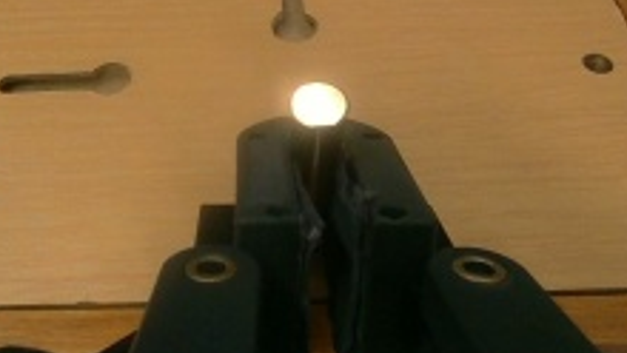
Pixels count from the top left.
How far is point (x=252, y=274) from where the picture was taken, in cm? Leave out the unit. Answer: 7.0
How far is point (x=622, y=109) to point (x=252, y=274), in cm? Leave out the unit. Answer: 10.0
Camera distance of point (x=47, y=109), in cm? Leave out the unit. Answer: 12.9
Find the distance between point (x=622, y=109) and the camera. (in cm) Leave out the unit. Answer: 13.6
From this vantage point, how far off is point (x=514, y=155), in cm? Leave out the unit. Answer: 12.9
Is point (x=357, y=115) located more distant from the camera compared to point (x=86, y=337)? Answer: Yes.
